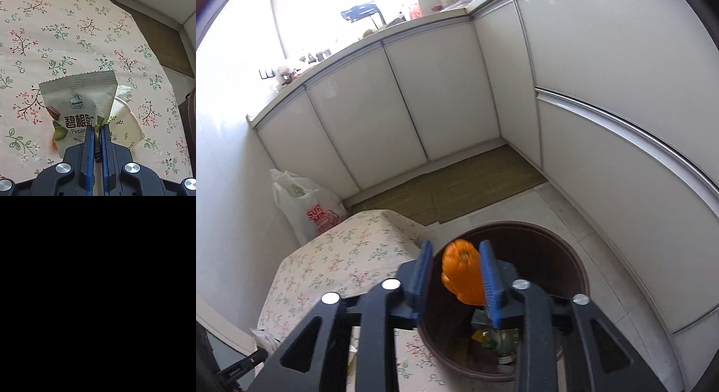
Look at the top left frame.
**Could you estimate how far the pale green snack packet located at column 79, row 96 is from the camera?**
roughly 0.119 meters

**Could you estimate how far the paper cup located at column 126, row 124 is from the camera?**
roughly 0.241 meters

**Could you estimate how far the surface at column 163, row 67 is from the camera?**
roughly 0.885 meters

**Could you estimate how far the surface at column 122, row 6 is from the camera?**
roughly 0.982 meters

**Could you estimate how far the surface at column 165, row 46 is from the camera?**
roughly 0.983 meters

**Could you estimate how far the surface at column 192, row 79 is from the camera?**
roughly 0.958 meters

